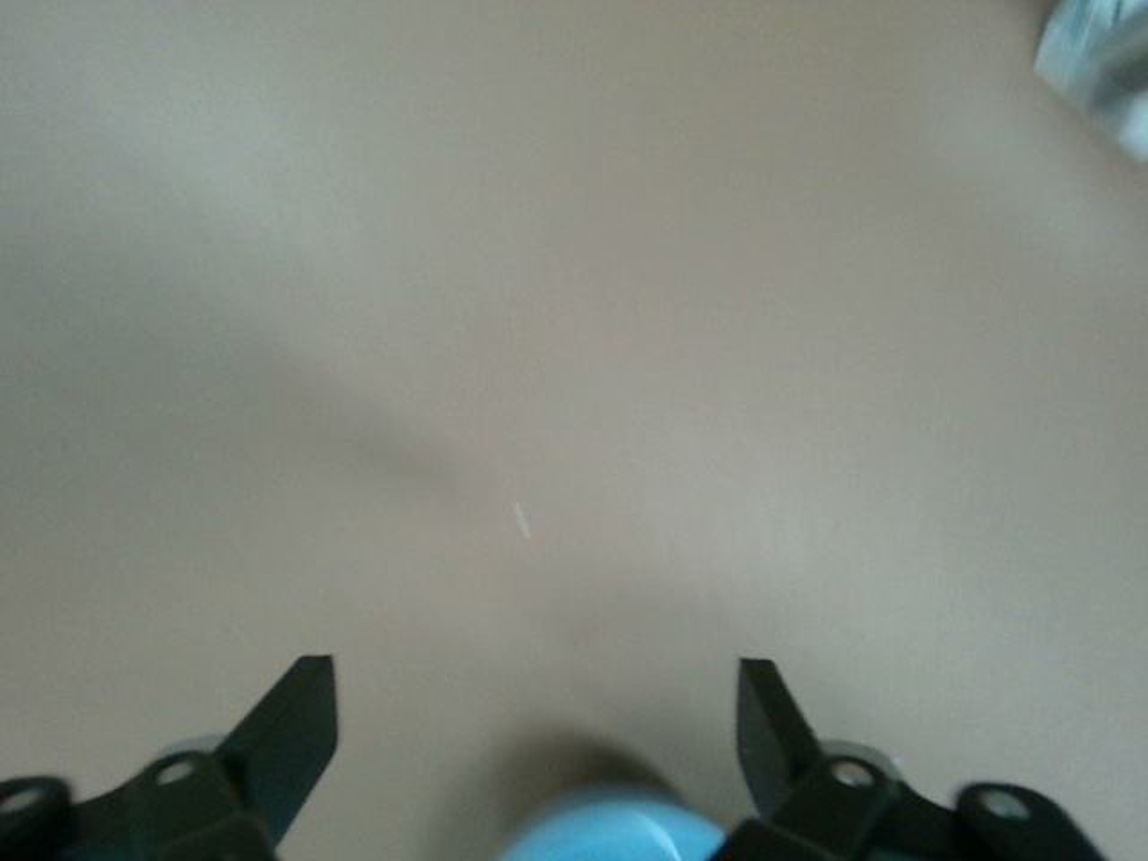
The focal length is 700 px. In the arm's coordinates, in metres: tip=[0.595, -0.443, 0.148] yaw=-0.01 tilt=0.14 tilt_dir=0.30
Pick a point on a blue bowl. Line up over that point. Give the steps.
Blue bowl: pixel (601, 834)
Going straight down, the gripper lands at: (513, 562)
Gap right in the image ~ 0.034 m
Gap up in the image ~ -0.111 m
Image right, in the arm's axes = (cos(yaw), sin(yaw)) = (cos(-0.01), sin(-0.01)) = (1.000, -0.010)
Image up, in the arm's axes = (-sin(yaw), cos(yaw)) = (0.010, 1.000)
Move = gap right * image right + gap up * image up = 0.034 * (1.000, -0.010) + (-0.111) * (0.010, 1.000) = (0.033, -0.111) m
New position = tip + move = (0.595, -0.443) + (0.033, -0.111) = (0.628, -0.554) m
Length of the move = sqrt(0.033**2 + (-0.111)**2) = 0.116 m
Lined up already (within 0.02 m)? 0.116 >= 0.02, so no
